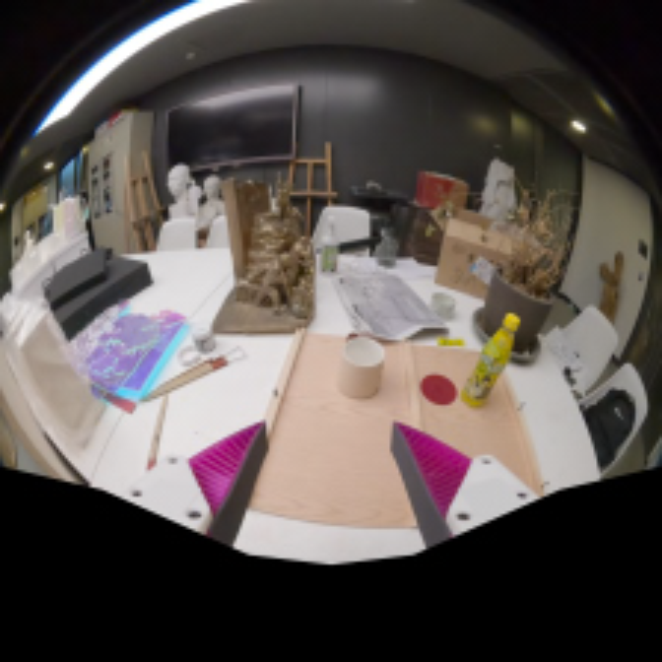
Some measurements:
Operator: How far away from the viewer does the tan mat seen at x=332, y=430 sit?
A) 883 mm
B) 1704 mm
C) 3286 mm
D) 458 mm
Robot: D) 458 mm
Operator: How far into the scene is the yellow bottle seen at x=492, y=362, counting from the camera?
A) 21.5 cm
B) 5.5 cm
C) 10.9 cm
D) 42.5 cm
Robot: D) 42.5 cm
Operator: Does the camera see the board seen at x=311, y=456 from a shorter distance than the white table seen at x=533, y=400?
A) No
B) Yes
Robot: B) Yes
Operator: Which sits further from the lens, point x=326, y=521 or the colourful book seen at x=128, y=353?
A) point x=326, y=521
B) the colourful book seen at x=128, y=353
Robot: B) the colourful book seen at x=128, y=353
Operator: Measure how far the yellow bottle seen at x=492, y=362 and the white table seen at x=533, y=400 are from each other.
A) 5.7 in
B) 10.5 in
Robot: B) 10.5 in
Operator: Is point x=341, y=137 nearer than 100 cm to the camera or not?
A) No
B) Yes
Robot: A) No
